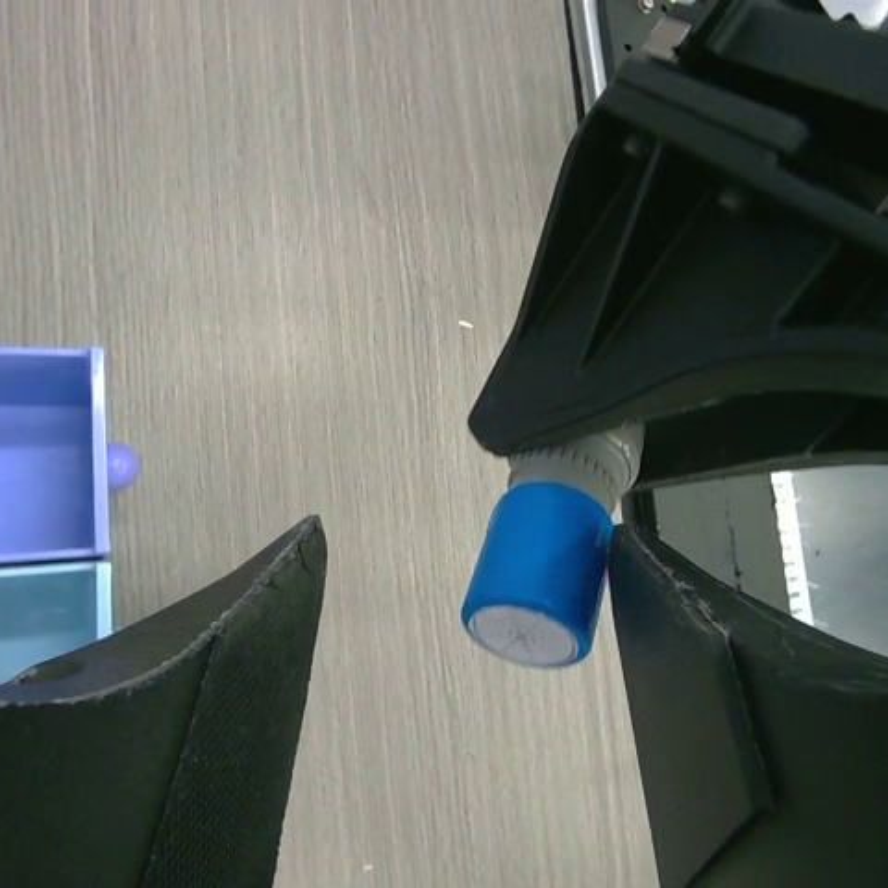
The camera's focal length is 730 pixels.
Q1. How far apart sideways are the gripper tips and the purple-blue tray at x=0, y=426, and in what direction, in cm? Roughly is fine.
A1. Looks like 20 centimeters left.

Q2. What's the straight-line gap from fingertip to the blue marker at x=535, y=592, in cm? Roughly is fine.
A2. I estimate 2 centimeters.

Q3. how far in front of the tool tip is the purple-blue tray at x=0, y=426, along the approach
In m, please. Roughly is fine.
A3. Close to 0.12 meters.

